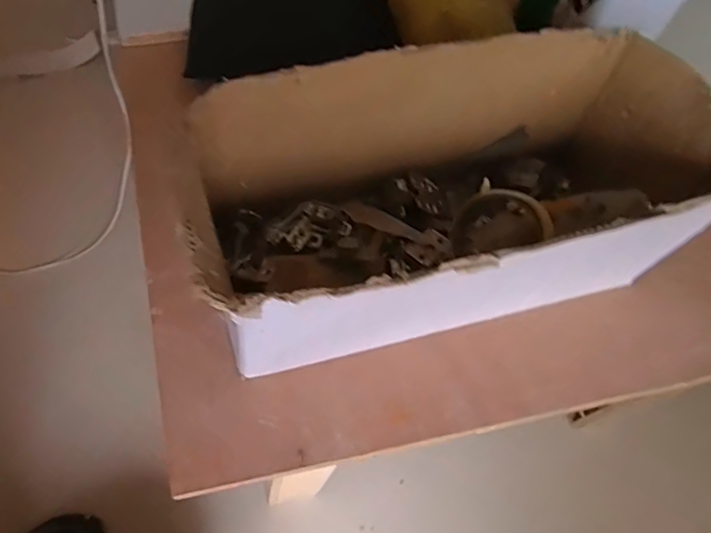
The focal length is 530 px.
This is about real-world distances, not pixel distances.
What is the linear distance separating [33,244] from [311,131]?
81.39 inches

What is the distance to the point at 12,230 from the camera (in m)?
2.085

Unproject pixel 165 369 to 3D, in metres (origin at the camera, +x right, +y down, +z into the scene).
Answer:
(-0.192, 0.104, 0.507)

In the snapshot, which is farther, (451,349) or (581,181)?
(581,181)

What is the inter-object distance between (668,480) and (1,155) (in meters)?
2.517

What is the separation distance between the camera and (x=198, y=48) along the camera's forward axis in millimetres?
873

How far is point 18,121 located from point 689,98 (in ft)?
7.154

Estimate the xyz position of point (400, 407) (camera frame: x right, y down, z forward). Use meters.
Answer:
(0.041, 0.137, 0.520)

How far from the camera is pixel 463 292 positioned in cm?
57.8

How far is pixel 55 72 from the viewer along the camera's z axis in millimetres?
1845

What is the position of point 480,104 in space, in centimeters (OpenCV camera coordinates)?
(12.5, -16.7, 58.3)

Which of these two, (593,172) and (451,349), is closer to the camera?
(451,349)

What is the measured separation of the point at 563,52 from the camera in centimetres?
57.2

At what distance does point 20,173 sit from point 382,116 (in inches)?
81.98

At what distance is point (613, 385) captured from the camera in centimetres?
58.3

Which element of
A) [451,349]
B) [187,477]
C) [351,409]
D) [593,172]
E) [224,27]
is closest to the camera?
[187,477]

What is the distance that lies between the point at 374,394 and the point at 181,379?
0.191m

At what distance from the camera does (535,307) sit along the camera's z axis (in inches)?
24.07

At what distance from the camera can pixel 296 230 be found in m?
0.578

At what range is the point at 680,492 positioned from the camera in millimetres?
1440

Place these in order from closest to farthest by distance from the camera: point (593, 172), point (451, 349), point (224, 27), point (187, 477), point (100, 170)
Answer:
point (187, 477) < point (451, 349) < point (593, 172) < point (224, 27) < point (100, 170)

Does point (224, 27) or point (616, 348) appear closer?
point (616, 348)

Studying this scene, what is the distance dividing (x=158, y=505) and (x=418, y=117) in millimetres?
1077
